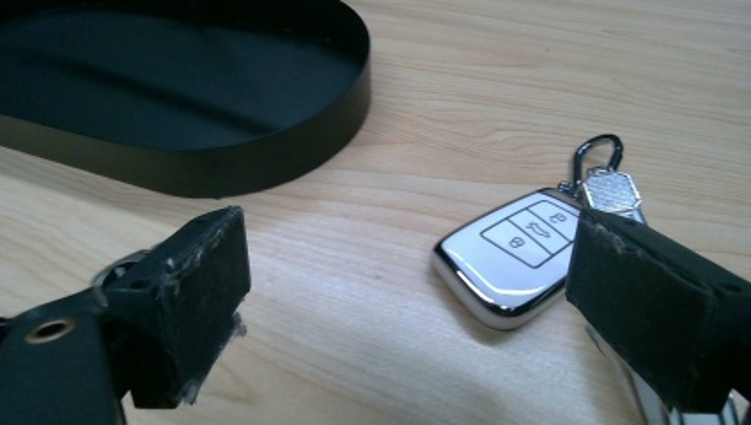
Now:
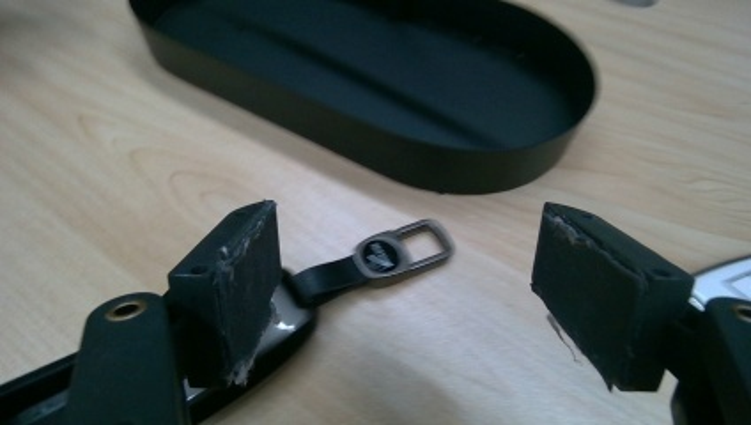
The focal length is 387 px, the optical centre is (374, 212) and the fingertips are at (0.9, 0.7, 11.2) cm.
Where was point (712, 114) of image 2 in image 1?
[517, 64]
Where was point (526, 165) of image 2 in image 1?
[306, 148]
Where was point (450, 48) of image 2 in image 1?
[257, 44]
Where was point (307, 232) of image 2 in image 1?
[60, 269]
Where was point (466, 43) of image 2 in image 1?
[275, 36]
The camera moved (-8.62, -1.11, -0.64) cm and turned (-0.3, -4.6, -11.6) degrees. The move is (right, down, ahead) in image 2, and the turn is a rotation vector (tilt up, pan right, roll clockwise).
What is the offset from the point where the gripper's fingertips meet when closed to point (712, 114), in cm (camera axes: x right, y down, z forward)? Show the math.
In image 1: (517, 64)
Lens distortion: small
Corrected for the turn = (517, 64) rotated by (0.3, 4.6, 11.6) degrees = (582, 92)
Disparity in x = 582 - 712 = -130 px
Pixels from centre = 582 - 374 = 208 px
Depth = (focal length * move right - pixels from centre * move ahead) / disparity = (387 * (-8.62) - 208 * (-0.64)) / (-130) = (-3335.94 - (-133.12)) / (-130) = -3202.82 / (-130) = 24.6 cm
Right of the camera: about 21.7 cm
Down from the camera: about -6.3 cm
From the fingertips = (right, down, depth) - fingertips = (21.7, -6.3, 24.6) - (0.9, 0.7, 11.2) = (20.8, -7.0, 13.4) cm
Between the fingers? no
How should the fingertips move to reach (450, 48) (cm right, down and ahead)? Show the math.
In image 1: (257, 44)
Lens distortion: small
Corrected for the turn = (257, 44) rotated by (0.3, 4.6, 11.6) degrees = (325, 28)
Disparity in x = 325 - 450 = -125 px
Pixels from centre = 325 - 374 = -49 px
Depth = (focal length * move right - pixels from centre * move ahead) / disparity = (387 * (-8.62) - (-49) * (-0.64)) / (-125) = (-3335.94 - 31.36) / (-125) = -3367.3 / (-125) = 26.9 cm
Right of the camera = (x - centre x) * depth / focal length = (450 - 374) * 26.9 / 387 = 5.3 cm
Down from the camera = (y - centre y) * depth / focal length = (48 - 212) * 26.9 / 387 = -11.4 cm
From the fingertips = (right, down, depth) - fingertips = (5.3, -11.4, 26.9) - (0.9, 0.7, 11.2) = (4.4, -12.1, 15.7) cm
Between the fingers? no
